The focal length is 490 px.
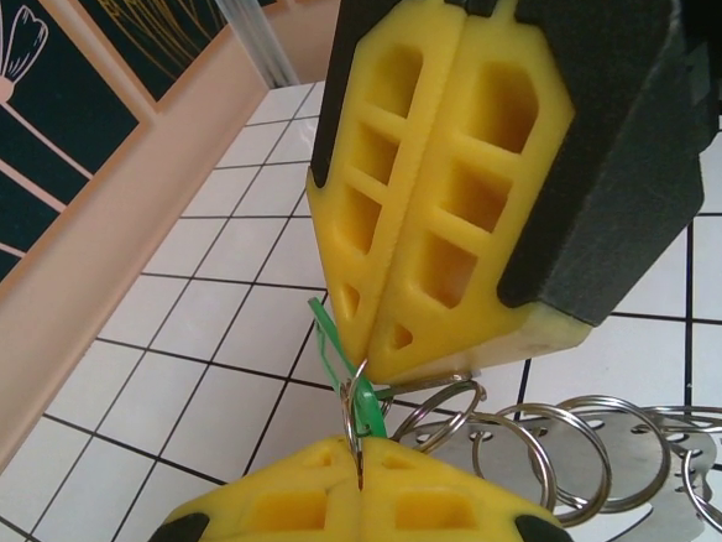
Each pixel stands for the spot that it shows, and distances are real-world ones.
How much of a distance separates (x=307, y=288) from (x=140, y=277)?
0.881ft

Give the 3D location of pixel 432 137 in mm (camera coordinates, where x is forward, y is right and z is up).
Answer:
(73, 10, 20)

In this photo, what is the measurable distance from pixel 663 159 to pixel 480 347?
0.035 meters

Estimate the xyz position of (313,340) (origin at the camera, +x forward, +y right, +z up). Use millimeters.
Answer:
(456, -45, -66)

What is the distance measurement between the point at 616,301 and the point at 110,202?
67.1cm

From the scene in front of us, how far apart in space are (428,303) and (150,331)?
54.5 centimetres

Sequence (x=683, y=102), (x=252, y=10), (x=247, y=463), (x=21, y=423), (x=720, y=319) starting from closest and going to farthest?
1. (x=683, y=102)
2. (x=720, y=319)
3. (x=247, y=463)
4. (x=21, y=423)
5. (x=252, y=10)

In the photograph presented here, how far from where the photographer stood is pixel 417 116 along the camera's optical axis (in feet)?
0.239

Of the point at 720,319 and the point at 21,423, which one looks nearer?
the point at 720,319

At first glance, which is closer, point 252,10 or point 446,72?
point 446,72

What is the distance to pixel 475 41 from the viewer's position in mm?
66

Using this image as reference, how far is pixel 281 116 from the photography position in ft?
2.501

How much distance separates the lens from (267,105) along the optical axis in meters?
0.807

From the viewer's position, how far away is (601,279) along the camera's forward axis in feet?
0.242

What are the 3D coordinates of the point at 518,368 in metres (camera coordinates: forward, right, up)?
(0.365, 0.118, -0.073)

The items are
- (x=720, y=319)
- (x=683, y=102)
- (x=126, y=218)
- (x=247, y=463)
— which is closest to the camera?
(x=683, y=102)

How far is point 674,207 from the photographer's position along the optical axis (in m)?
0.078

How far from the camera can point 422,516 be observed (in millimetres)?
72

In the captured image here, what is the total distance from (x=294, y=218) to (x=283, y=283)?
0.101m

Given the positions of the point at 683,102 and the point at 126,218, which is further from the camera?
the point at 126,218

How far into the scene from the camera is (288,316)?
489 mm

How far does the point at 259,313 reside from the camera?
50.8 cm

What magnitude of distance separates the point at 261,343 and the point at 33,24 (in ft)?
1.471
